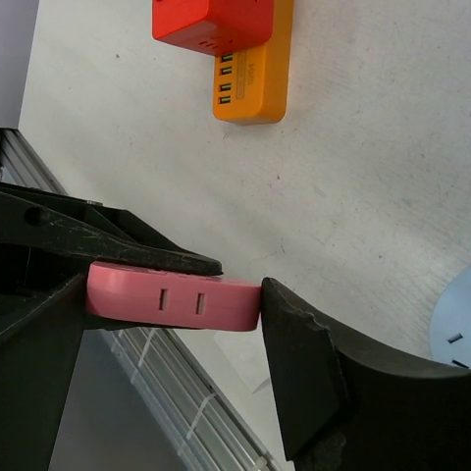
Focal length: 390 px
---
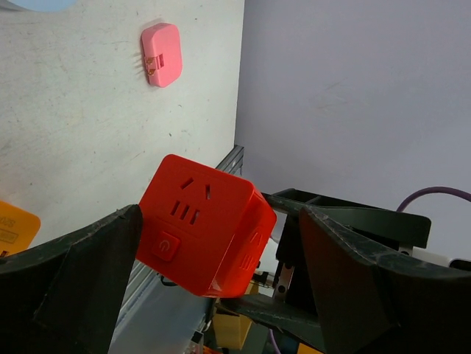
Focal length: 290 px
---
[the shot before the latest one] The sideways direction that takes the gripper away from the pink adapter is right.
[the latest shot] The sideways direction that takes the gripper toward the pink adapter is left.
